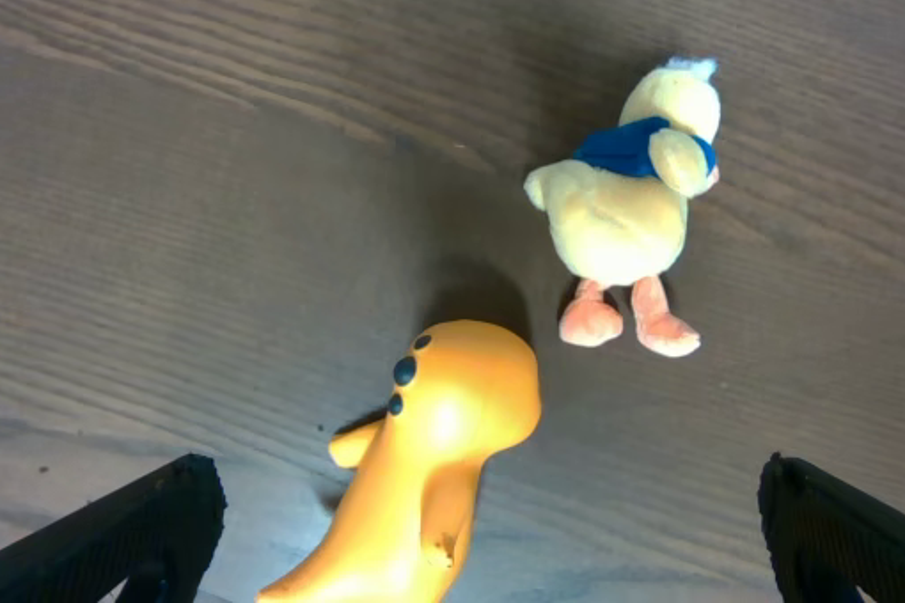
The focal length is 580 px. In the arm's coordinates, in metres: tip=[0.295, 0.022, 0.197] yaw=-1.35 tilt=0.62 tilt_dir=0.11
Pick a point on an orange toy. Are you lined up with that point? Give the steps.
Orange toy: pixel (464, 408)
Where the gripper would land, going straight down: (456, 421)
Gap right in the image ≈ 0.002 m
Gap up in the image ≈ 0.005 m
Image right, in the arm's axes = (cos(yaw), sin(yaw)) = (cos(-1.35), sin(-1.35)) = (0.219, -0.976)
Image up, in the arm's axes = (-sin(yaw), cos(yaw)) = (0.976, 0.219)
Move = gap right × image right + gap up × image up = 0.002 × (0.219, -0.976) + 0.005 × (0.976, 0.219) = (0.005, -0.001) m
Goal = tip + move = (0.295, 0.022) + (0.005, -0.001) = (0.300, 0.021) m
Distance to move = √(0.005² + (-0.001)²) = 0.005 m
Lined up (within 0.02 m)? 0.005 < 0.02, so yes
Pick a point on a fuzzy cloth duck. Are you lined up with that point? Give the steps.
Fuzzy cloth duck: pixel (613, 194)
Where the gripper would land, going straight down: (456, 421)
Gap right in the image ≈ 0.067 m
Gap up in the image ≈ 0.098 m
Image right, in the arm's axes = (cos(yaw), sin(yaw)) = (cos(-1.35), sin(-1.35)) = (0.219, -0.976)
Image up, in the arm's axes = (-sin(yaw), cos(yaw)) = (0.976, 0.219)
Move = gap right × image right + gap up × image up = 0.067 × (0.219, -0.976) + 0.098 × (0.976, 0.219) = (0.110, -0.044) m
Goal = tip + move = (0.295, 0.022) + (0.110, -0.044) = (0.405, -0.022) m
Distance to move = √(0.110² + (-0.044)²) = 0.118 m
Lined up (within 0.02 m)? 0.118 ≥ 0.02, so no
